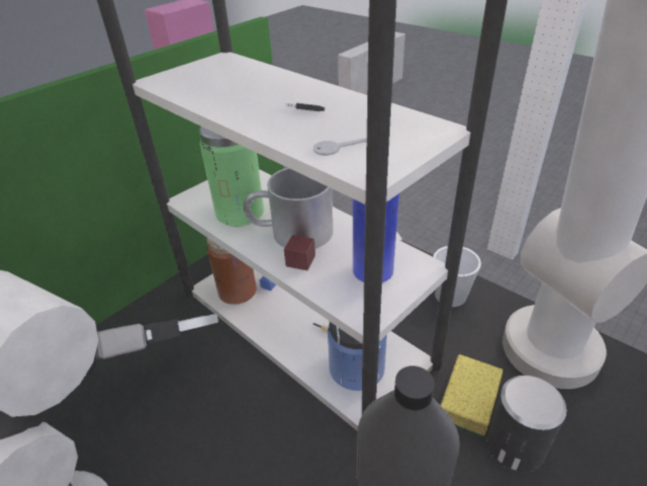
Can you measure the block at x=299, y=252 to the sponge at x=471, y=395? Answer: Somewhere around 316 millimeters.
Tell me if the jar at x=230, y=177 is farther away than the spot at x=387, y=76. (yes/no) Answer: yes
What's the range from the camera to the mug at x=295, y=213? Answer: I'd estimate 628 millimeters.
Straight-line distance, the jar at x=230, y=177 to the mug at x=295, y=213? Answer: It comes to 106 millimeters.
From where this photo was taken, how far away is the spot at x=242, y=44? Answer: Maybe 939 millimeters.
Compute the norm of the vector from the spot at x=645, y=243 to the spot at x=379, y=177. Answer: About 2488 millimeters.
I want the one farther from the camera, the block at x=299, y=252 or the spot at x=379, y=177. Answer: The block at x=299, y=252 is further.
